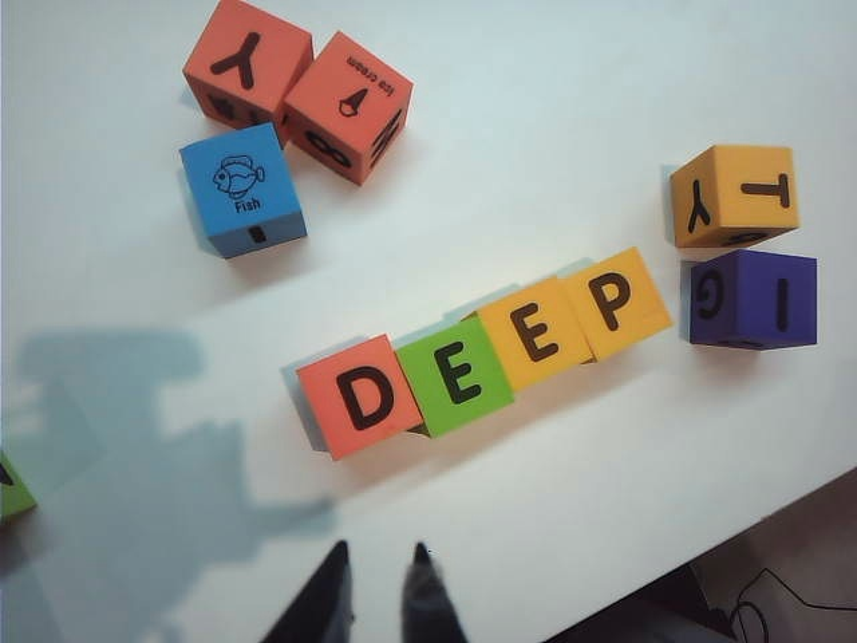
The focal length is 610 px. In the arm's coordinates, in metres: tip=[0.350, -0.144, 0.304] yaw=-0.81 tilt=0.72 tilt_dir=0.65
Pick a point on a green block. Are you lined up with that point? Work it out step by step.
Green block: at (453, 371)
Where the gripper would land if it went straight down: (375, 479)
Gap right in the picture ≈ 0.038 m
Gap up in the picture ≈ 0.059 m
Picture right, in the arm's axes = (cos(yaw), sin(yaw)) = (cos(-0.81), sin(-0.81)) = (0.689, -0.724)
Picture up, in the arm's axes = (-sin(yaw), cos(yaw)) = (0.724, 0.689)
Move = gap right * picture right + gap up * picture up = 0.038 * (0.689, -0.724) + 0.059 * (0.724, 0.689) = (0.069, 0.013) m
Goal = tip + move = (0.350, -0.144) + (0.069, 0.013) = (0.419, -0.131) m
Length of the move = sqrt(0.069^2 + 0.013^2) = 0.070 m
Lined up (within 0.02 m)? 0.070 >= 0.02, so no
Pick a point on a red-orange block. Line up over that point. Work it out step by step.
Red-orange block: at (346, 106)
Where the gripper would land if it went straight down: (375, 479)
Gap right in the picture ≈ -0.026 m
Gap up in the picture ≈ 0.199 m
Picture right, in the arm's axes = (cos(yaw), sin(yaw)) = (cos(-0.81), sin(-0.81)) = (0.689, -0.724)
Picture up, in the arm's axes = (-sin(yaw), cos(yaw)) = (0.724, 0.689)
Move = gap right * picture right + gap up * picture up = -0.026 * (0.689, -0.724) + 0.199 * (0.724, 0.689) = (0.126, 0.156) m
Goal = tip + move = (0.350, -0.144) + (0.126, 0.156) = (0.476, 0.012) m
Length of the move = sqrt(0.126^2 + 0.156^2) = 0.201 m
Lined up to begin with (within 0.02 m)? 0.201 >= 0.02, so no
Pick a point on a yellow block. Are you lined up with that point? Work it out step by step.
Yellow block: at (733, 193)
Where the gripper would land if it went straight down: (375, 479)
Gap right in the picture ≈ 0.200 m
Gap up in the picture ≈ 0.170 m
Picture right, in the arm's axes = (cos(yaw), sin(yaw)) = (cos(-0.81), sin(-0.81)) = (0.689, -0.724)
Picture up, in the arm's axes = (-sin(yaw), cos(yaw)) = (0.724, 0.689)
Move = gap right * picture right + gap up * picture up = 0.200 * (0.689, -0.724) + 0.170 * (0.724, 0.689) = (0.261, -0.028) m
Goal = tip + move = (0.350, -0.144) + (0.261, -0.028) = (0.611, -0.172) m
Length of the move = sqrt(0.261^2 + (-0.028)^2) = 0.262 m
Lined up (within 0.02 m)? 0.262 >= 0.02, so no
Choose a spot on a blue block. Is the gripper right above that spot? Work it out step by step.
Blue block: at (239, 177)
Where the gripper would land if it went straight down: (375, 479)
Gap right in the picture ≈ -0.079 m
Gap up in the picture ≈ 0.154 m
Picture right, in the arm's axes = (cos(yaw), sin(yaw)) = (cos(-0.81), sin(-0.81)) = (0.689, -0.724)
Picture up, in the arm's axes = (-sin(yaw), cos(yaw)) = (0.724, 0.689)
Move = gap right * picture right + gap up * picture up = -0.079 * (0.689, -0.724) + 0.154 * (0.724, 0.689) = (0.057, 0.163) m
Goal = tip + move = (0.350, -0.144) + (0.057, 0.163) = (0.407, 0.019) m
Length of the move = sqrt(0.057^2 + 0.163^2) = 0.173 m
Lined up (within 0.02 m)? 0.173 >= 0.02, so no
